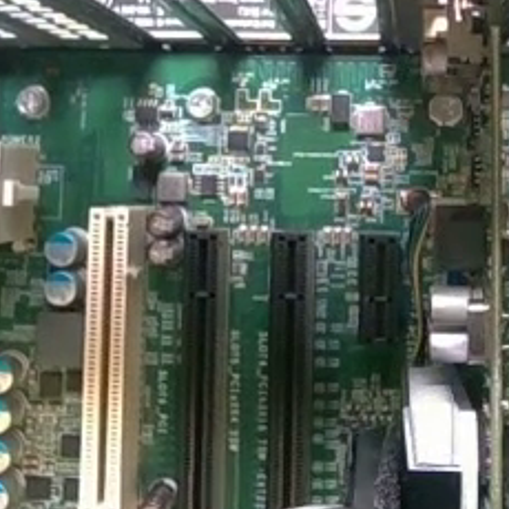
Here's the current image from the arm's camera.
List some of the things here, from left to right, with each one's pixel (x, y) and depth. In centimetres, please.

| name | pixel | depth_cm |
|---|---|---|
| cylindrical capacitor | [63, 288] | 20.4 |
| cylindrical capacitor | [65, 248] | 20.5 |

